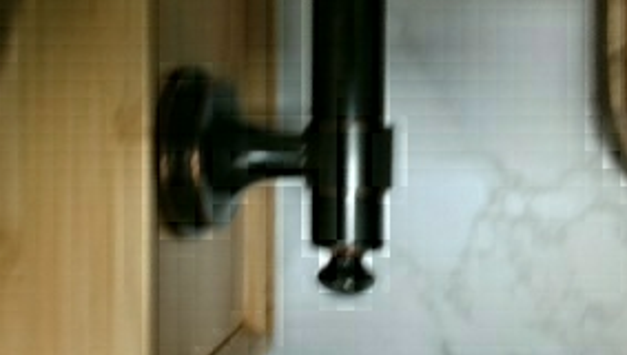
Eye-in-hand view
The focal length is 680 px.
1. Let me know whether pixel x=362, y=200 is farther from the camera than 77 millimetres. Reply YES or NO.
YES
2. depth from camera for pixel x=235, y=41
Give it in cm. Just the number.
24.0
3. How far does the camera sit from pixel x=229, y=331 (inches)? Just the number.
9.9
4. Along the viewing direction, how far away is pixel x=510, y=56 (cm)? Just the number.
26.5
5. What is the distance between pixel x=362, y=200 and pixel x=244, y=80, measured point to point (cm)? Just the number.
8.4
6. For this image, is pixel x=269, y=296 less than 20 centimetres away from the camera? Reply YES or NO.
NO
